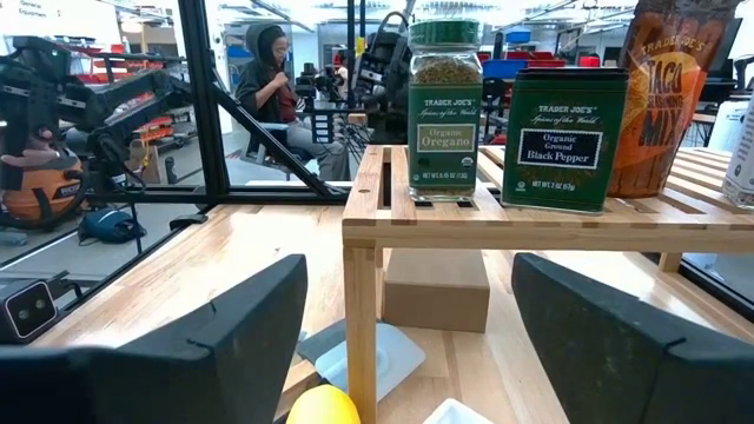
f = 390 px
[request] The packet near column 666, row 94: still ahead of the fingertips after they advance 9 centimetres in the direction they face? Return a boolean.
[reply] True
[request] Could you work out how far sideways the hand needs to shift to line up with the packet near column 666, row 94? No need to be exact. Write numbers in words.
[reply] Seventeen centimetres right.
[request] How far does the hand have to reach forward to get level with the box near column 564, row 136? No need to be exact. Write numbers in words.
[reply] Thirteen centimetres.
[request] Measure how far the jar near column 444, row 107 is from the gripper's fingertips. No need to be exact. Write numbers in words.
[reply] Fourteen centimetres.
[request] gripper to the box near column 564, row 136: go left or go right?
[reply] Right.
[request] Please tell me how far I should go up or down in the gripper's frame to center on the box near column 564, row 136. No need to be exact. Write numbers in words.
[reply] Two centimetres up.
